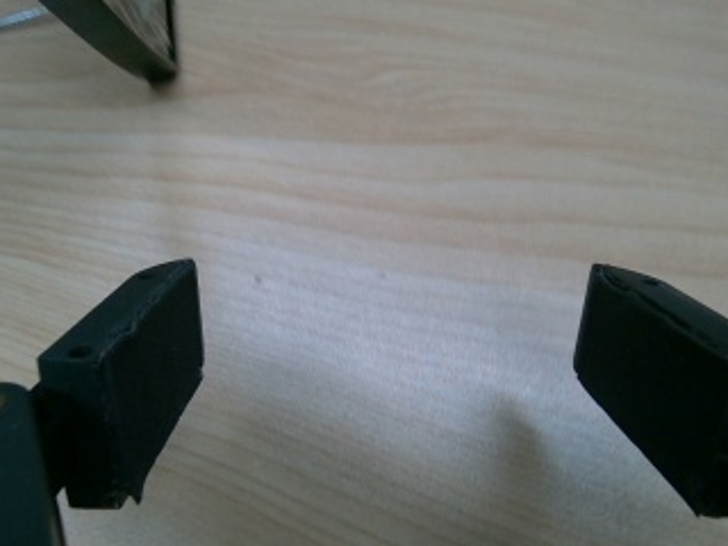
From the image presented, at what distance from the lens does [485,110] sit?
0.560 ft

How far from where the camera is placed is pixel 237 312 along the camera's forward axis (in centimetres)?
12.8

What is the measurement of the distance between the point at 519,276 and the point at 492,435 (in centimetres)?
4.5

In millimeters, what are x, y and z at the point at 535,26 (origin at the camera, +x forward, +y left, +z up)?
(197, -68, 98)

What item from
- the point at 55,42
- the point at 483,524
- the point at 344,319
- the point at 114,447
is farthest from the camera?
the point at 55,42

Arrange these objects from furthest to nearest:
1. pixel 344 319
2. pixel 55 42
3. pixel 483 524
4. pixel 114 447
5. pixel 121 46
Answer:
pixel 55 42 > pixel 121 46 > pixel 344 319 > pixel 483 524 > pixel 114 447

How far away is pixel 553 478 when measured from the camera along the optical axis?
10.9 cm

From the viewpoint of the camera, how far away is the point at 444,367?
122 millimetres

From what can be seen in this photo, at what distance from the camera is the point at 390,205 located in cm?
14.8

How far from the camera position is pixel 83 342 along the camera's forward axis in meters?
0.066

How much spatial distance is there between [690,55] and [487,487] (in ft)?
0.591

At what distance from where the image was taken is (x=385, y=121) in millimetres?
166

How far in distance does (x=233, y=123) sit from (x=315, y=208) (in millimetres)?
46

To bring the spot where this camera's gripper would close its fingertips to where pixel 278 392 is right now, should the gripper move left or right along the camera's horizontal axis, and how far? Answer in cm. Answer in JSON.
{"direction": "left", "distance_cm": 2.5}

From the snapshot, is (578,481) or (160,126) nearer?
(578,481)

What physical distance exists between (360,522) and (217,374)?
0.047 m

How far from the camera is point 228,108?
168 millimetres

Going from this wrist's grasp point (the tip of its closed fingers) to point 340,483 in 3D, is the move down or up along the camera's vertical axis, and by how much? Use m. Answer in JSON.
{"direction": "down", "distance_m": 0.039}

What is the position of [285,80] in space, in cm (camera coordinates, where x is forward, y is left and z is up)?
(17.6, 2.8, 6.9)

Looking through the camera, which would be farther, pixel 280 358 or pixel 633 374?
pixel 280 358

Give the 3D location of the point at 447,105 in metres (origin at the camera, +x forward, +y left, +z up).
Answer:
(0.171, -0.028, 0.058)

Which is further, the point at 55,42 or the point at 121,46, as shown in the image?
the point at 55,42

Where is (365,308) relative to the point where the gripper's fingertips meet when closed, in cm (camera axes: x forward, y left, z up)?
(1.7, 0.5, -0.3)

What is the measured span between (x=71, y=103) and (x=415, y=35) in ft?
0.421

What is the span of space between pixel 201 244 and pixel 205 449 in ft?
0.187

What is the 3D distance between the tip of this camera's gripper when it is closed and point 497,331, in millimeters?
33

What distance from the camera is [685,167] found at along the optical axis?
0.159 m
